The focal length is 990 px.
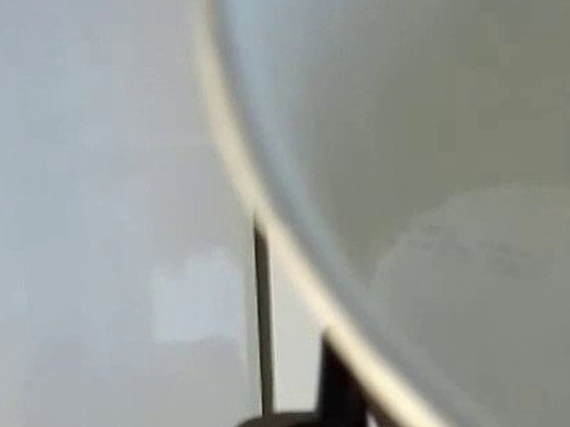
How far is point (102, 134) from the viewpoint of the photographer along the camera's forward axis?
1.39 meters

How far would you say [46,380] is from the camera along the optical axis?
4.555 feet

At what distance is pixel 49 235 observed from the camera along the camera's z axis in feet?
4.56

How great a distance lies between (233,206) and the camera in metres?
1.40

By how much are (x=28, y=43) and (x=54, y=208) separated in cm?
22.8

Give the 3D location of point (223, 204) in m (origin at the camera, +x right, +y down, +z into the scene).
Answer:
(-0.085, -0.011, 1.401)

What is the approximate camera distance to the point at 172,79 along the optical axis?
1401mm

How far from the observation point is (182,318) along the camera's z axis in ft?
4.57

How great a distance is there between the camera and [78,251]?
1391 mm

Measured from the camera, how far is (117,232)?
1.39 meters

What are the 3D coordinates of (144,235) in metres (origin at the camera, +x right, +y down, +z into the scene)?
(-0.194, 0.032, 1.395)
